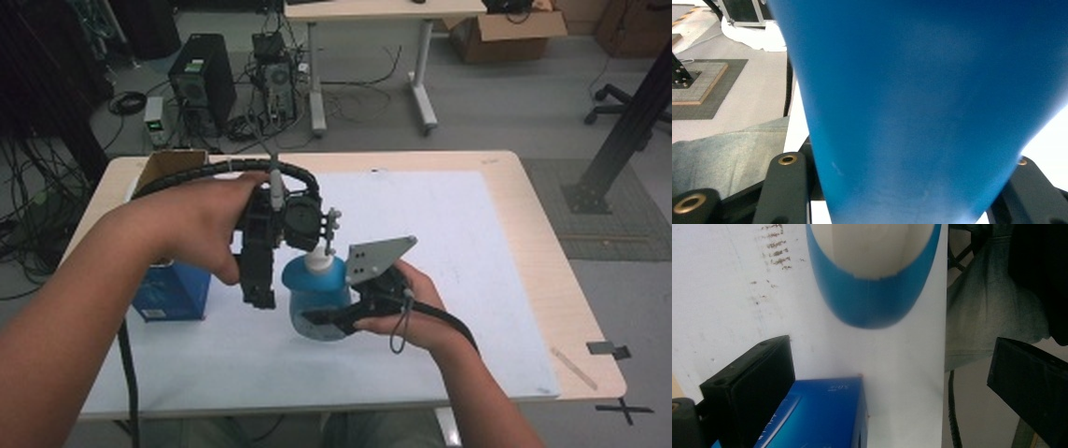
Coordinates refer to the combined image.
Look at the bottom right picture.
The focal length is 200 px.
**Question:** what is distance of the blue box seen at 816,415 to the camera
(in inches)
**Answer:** 11.0

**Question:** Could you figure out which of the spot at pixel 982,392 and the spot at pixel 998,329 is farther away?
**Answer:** spot at pixel 982,392

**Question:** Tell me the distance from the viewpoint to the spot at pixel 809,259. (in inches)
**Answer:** 11.4

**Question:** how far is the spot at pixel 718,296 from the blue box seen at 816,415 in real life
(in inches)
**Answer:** 9.6

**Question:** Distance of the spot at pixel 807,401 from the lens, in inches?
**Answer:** 12.2

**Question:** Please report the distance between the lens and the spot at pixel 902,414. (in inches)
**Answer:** 15.5

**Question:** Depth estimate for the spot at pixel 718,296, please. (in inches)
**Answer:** 12.6

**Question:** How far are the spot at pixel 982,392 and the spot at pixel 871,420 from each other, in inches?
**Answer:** 36.1

